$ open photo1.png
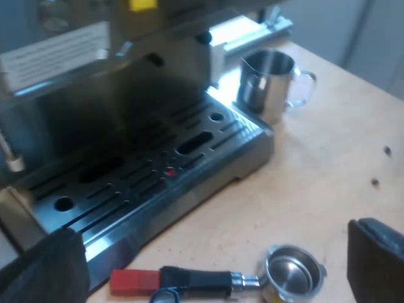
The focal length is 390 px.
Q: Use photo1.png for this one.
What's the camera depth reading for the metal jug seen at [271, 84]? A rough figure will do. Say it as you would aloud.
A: five hundred fifty millimetres
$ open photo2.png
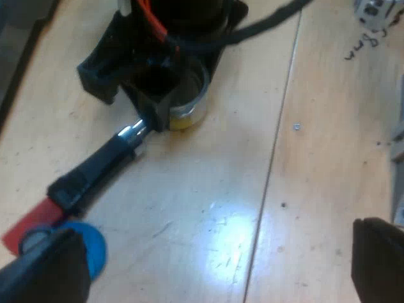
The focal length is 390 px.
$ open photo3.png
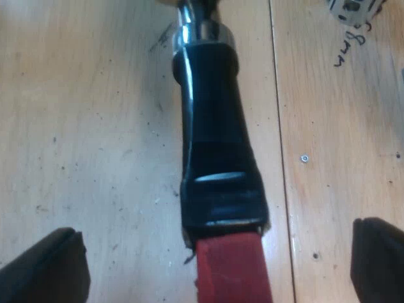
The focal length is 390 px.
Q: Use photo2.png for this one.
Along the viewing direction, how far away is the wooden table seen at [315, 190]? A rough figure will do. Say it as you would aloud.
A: three hundred twenty millimetres
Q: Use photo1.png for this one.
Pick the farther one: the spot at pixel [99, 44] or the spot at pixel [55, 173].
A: the spot at pixel [55, 173]
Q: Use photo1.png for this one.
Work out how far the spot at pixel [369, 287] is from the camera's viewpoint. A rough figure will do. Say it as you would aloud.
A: one hundred six millimetres
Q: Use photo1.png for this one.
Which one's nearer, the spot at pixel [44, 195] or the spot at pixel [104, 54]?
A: the spot at pixel [104, 54]
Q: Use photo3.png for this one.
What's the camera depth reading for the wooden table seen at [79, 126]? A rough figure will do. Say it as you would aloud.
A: three hundred nine millimetres
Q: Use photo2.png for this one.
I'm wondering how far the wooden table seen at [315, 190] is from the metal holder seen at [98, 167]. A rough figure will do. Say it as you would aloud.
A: one hundred seventy-eight millimetres
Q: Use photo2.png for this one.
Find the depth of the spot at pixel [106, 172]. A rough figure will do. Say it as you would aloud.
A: three hundred thirteen millimetres
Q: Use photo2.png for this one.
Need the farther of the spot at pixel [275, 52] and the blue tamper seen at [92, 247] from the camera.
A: the spot at pixel [275, 52]
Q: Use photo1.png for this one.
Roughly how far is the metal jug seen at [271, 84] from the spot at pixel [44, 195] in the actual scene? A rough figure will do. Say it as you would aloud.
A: three hundred thirty millimetres
